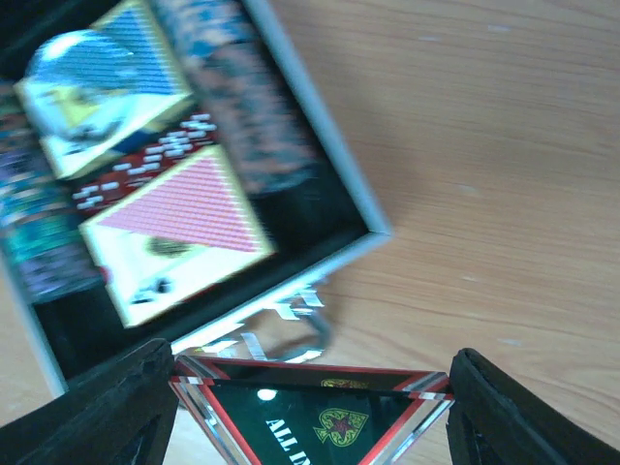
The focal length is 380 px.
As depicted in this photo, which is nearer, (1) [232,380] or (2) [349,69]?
(1) [232,380]

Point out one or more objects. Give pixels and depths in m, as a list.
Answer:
- dark triangle token (315, 421): 0.094 m

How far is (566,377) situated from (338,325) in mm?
118

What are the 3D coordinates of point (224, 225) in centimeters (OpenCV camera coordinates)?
(-4.4, -0.3, 19.5)

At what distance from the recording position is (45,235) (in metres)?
0.204

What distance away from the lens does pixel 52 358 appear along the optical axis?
0.214m

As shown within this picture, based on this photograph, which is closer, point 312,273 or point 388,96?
point 312,273

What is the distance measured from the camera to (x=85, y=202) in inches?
8.71

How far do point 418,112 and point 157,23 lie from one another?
0.149m

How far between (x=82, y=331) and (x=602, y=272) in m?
0.288

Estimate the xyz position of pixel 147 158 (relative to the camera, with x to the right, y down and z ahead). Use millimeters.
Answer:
(-92, -41, 213)

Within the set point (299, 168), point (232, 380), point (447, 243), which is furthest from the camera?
point (447, 243)

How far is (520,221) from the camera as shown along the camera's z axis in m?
0.194

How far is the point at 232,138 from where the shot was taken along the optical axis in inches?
7.12

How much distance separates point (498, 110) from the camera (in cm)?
19.6

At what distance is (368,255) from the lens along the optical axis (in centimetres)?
21.0

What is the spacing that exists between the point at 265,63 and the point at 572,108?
0.509 ft

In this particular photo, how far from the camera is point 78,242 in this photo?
0.214 metres
